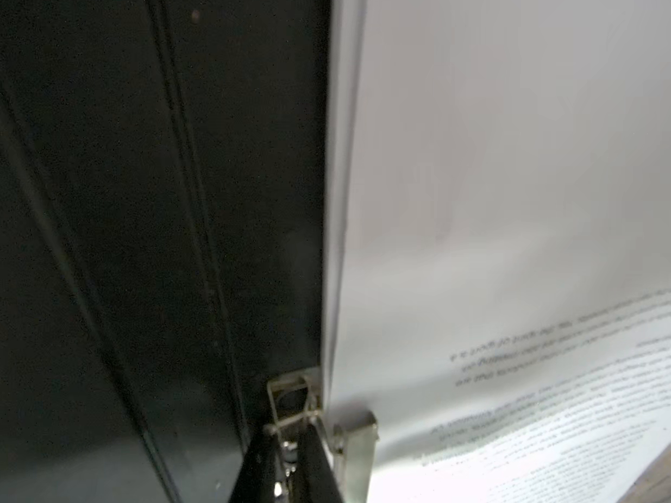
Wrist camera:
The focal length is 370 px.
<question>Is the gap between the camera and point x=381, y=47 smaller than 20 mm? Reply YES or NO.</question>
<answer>NO</answer>
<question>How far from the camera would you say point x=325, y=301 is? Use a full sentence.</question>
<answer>Looking through the camera, point x=325, y=301 is about 79 mm away.</answer>
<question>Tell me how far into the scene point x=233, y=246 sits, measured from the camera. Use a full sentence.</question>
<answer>From the viewpoint of this photo, point x=233, y=246 is 63 mm away.</answer>
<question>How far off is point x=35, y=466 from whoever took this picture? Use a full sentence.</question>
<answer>Looking through the camera, point x=35, y=466 is about 75 mm away.</answer>
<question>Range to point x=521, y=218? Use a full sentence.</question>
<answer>From where the picture was taken, point x=521, y=218 is about 81 mm away.</answer>
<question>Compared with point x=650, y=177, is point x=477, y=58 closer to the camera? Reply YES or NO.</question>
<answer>YES</answer>
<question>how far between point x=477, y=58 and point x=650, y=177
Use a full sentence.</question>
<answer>The segment joining point x=477, y=58 and point x=650, y=177 has a length of 58 mm.</answer>
